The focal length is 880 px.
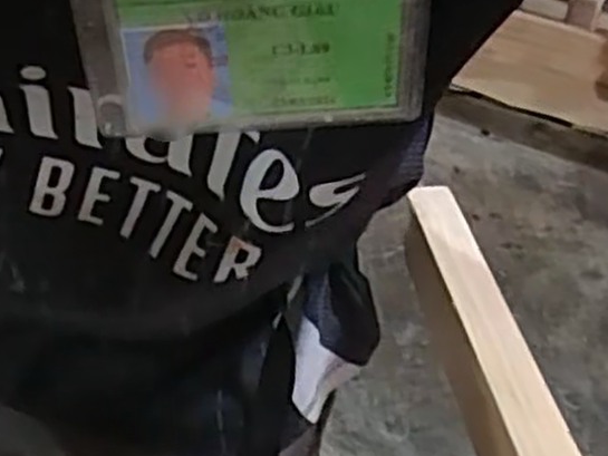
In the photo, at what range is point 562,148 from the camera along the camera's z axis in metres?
2.081

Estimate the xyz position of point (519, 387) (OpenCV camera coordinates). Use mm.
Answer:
(111, 82, 464)

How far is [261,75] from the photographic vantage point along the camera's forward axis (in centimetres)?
26.5

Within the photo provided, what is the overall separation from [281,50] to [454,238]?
1.030 ft

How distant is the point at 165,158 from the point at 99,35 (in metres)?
0.128

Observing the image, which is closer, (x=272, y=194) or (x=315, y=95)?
(x=315, y=95)

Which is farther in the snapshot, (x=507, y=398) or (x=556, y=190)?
(x=556, y=190)

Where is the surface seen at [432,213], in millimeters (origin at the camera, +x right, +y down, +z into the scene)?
(82, -10, 568)

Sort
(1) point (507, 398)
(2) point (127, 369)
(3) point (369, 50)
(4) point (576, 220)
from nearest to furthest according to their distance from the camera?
1. (3) point (369, 50)
2. (1) point (507, 398)
3. (2) point (127, 369)
4. (4) point (576, 220)

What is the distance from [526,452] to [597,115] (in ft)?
5.895

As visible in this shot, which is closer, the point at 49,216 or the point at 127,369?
the point at 49,216

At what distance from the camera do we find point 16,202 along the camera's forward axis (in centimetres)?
40.7

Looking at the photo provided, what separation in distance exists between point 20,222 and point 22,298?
5.8 centimetres

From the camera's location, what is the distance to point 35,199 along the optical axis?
0.402 m

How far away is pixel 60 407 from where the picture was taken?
585mm

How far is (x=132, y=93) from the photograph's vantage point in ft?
0.867

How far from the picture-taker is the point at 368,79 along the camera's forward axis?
0.268 meters

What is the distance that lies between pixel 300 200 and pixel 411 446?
1.230m

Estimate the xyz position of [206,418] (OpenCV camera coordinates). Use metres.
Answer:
(-0.065, 0.127, 0.592)

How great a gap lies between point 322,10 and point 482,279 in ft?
0.998

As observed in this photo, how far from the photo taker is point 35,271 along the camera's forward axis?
0.438 m

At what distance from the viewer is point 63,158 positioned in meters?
0.387

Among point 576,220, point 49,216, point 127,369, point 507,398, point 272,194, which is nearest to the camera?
point 272,194
